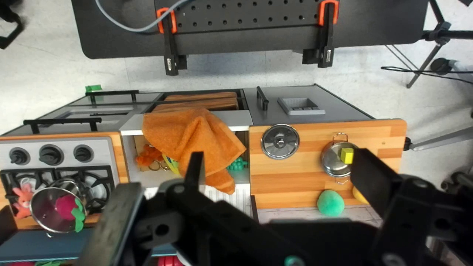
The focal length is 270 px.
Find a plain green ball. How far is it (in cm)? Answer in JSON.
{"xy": [330, 204], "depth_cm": 77.2}
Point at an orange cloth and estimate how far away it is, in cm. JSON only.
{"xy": [186, 131], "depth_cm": 67.5}
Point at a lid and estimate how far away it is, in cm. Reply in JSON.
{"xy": [279, 140], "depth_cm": 71.9}
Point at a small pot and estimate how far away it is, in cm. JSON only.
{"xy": [337, 169], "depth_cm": 75.4}
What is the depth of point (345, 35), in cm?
62.9
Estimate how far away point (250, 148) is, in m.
0.73
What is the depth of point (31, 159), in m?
0.68
